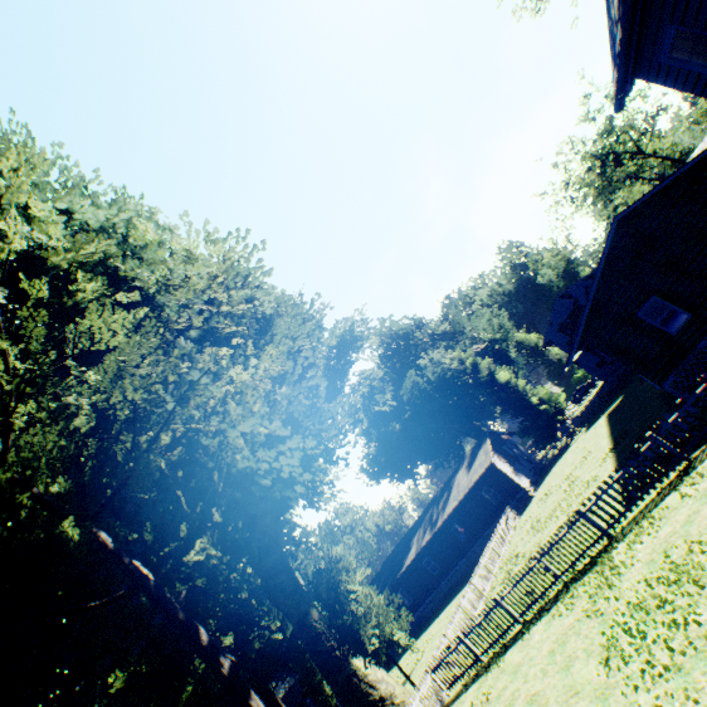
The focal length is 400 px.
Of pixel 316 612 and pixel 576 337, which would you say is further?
pixel 316 612

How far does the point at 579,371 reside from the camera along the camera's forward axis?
240 feet

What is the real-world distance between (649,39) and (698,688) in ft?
35.3

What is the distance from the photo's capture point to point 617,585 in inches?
449

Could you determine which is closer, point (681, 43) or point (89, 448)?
point (681, 43)

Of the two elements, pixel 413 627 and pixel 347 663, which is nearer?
pixel 347 663

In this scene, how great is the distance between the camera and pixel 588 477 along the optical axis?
2345cm

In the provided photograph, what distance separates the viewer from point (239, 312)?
15.4 m

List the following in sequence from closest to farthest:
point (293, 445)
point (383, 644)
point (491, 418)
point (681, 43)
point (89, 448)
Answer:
point (681, 43)
point (89, 448)
point (293, 445)
point (383, 644)
point (491, 418)

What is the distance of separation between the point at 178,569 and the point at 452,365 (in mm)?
40517

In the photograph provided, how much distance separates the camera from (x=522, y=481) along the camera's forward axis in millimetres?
37321

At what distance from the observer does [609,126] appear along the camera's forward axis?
1868 inches

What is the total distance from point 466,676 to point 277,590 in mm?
12104

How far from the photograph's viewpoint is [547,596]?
15.2 m

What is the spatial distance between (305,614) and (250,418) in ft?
54.1

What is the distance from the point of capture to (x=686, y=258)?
17.2 metres

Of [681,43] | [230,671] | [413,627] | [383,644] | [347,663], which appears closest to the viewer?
[681,43]

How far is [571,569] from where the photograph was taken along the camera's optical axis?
48.9 feet

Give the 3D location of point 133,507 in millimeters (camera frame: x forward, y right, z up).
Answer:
(13335, -7383, -5168)

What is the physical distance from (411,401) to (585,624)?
4392 cm

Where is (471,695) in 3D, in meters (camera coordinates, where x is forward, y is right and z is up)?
(15.15, 4.33, -12.61)

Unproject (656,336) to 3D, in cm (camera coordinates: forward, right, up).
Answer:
(1783, 1306, 75)

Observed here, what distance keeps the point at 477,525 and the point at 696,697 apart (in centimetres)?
3410
